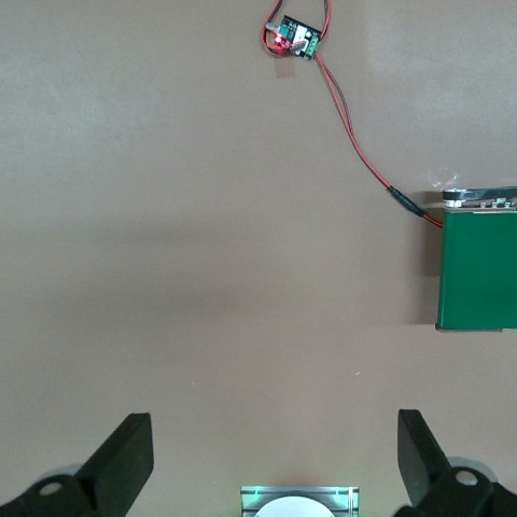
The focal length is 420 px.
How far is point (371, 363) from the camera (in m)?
0.621
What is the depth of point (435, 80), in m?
0.514
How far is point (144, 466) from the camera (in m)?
0.142
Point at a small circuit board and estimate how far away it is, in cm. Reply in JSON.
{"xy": [302, 38], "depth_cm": 49.5}
